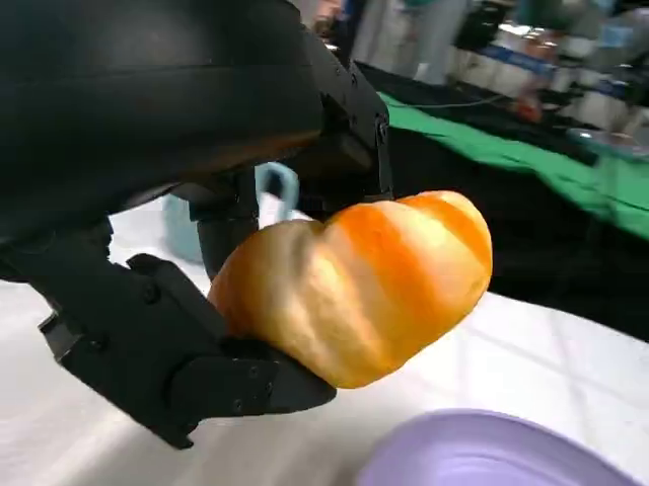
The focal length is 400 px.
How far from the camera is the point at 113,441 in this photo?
18.0cm

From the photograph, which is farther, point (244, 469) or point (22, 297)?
point (22, 297)

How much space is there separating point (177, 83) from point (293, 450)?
193 mm

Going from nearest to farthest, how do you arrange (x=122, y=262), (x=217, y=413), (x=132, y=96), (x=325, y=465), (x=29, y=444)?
(x=132, y=96), (x=217, y=413), (x=29, y=444), (x=325, y=465), (x=122, y=262)

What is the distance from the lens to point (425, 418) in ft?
0.684

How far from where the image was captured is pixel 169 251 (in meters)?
0.328

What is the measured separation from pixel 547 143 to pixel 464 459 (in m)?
0.914

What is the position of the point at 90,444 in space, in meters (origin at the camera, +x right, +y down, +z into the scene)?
(-0.106, 0.090, 0.176)

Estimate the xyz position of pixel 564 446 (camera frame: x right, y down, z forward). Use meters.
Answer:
(0.130, 0.112, 0.218)

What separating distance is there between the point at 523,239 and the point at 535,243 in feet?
0.062

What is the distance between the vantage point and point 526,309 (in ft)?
1.400

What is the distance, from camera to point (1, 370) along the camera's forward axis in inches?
7.67

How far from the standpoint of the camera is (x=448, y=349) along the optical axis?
320 millimetres

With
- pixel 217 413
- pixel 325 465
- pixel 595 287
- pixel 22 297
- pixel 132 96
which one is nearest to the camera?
pixel 132 96

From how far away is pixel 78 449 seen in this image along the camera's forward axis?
173mm

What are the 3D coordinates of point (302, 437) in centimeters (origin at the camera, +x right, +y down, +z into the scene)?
(-1.4, 10.3, 21.1)

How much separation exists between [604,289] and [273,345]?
66.8cm

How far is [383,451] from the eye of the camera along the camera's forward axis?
0.621ft

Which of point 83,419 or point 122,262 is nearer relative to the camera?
point 83,419

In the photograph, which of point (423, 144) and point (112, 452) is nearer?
point (112, 452)

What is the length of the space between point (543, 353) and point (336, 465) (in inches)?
9.47

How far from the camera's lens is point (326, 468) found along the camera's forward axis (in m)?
0.199

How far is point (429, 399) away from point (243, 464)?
130 millimetres
